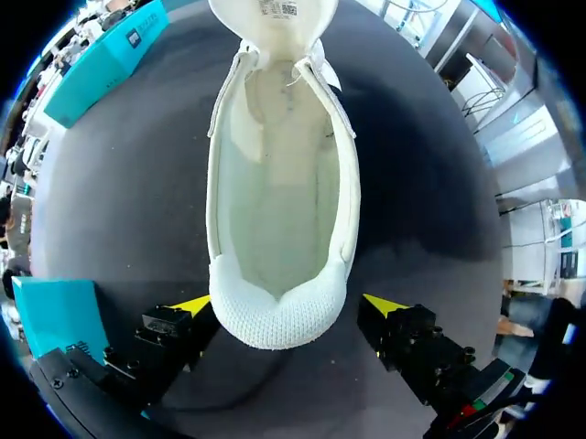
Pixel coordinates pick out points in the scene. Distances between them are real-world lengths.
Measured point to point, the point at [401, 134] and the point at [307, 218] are 16 centimetres apart.
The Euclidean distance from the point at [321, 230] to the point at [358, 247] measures 4 centimetres.
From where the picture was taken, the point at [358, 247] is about 17 centimetres away.
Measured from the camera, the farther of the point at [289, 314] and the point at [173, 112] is the point at [173, 112].
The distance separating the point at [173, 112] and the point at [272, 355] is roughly 31 centimetres.
